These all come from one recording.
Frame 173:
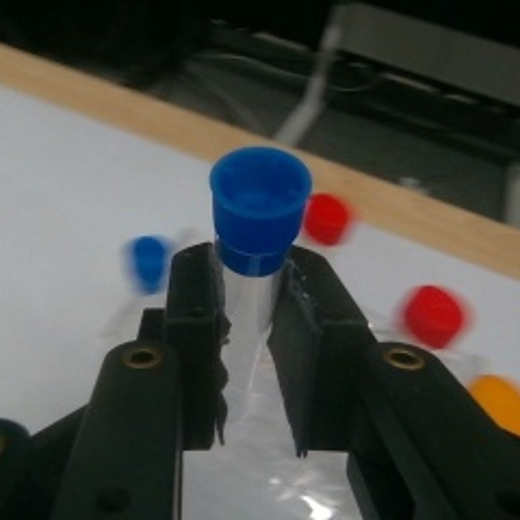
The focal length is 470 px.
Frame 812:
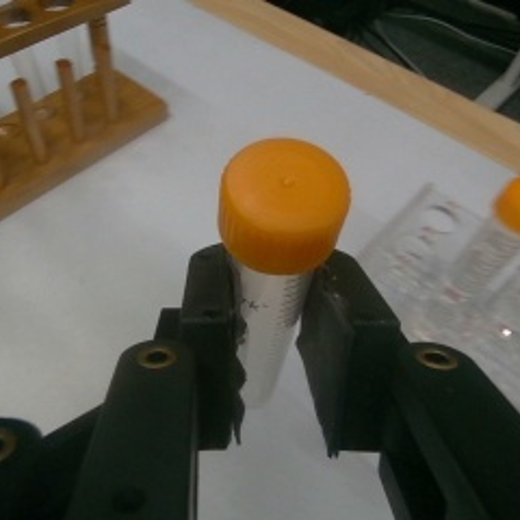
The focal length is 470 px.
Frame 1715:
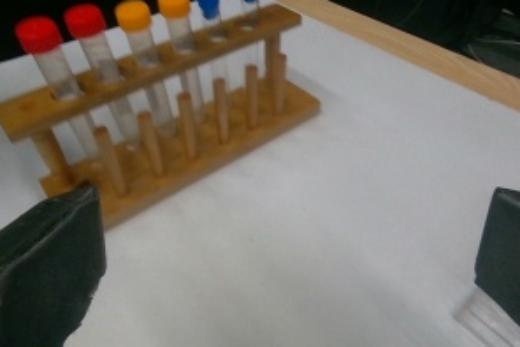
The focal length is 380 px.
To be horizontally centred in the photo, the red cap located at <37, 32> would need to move right.
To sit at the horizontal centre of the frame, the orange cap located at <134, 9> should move right.
